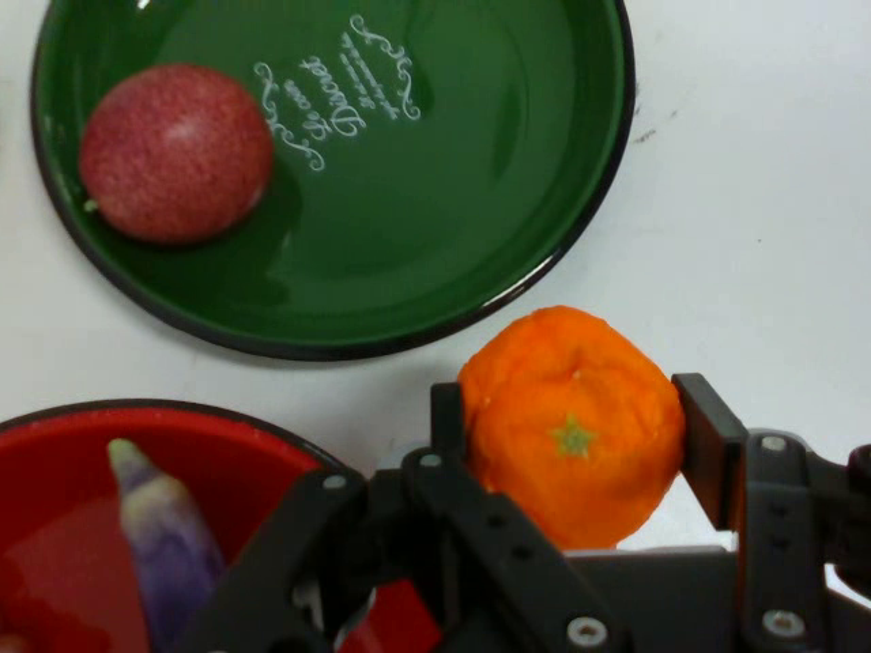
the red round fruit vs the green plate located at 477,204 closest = The red round fruit
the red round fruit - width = 6.4 cm
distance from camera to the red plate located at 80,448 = 26.9 cm
